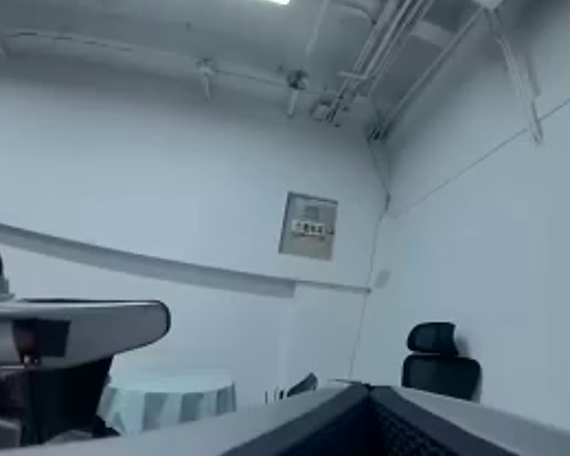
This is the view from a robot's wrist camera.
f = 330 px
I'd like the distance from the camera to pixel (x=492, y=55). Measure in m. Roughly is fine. 1.54
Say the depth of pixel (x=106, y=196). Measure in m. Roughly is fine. 2.55
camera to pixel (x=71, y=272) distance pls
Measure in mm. 2474
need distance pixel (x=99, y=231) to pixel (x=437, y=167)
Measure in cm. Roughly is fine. 251
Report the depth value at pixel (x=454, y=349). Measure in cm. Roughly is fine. 142
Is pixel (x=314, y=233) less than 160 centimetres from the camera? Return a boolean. False
